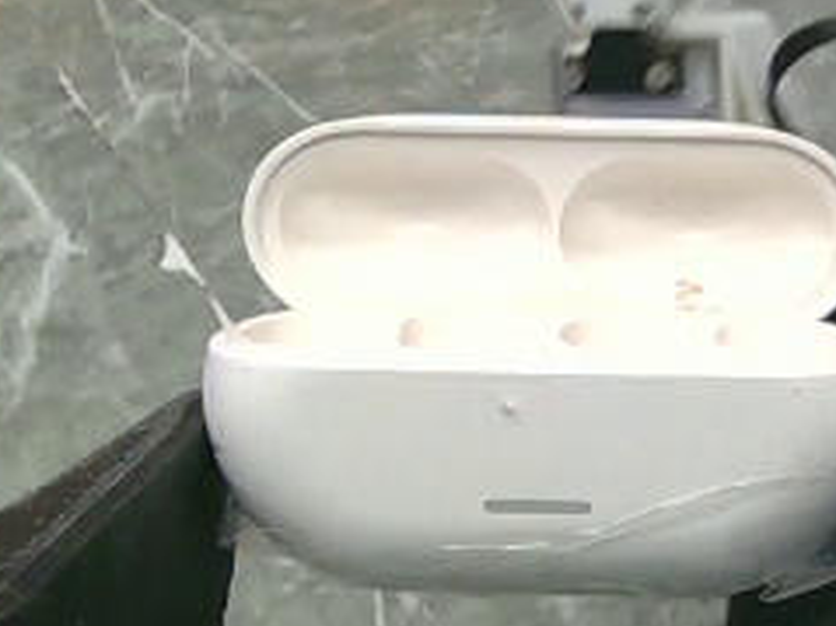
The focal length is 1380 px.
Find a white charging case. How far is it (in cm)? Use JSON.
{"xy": [554, 368], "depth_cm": 12.5}
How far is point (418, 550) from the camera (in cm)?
13.0
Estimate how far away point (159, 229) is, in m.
0.491
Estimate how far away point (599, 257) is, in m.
0.148
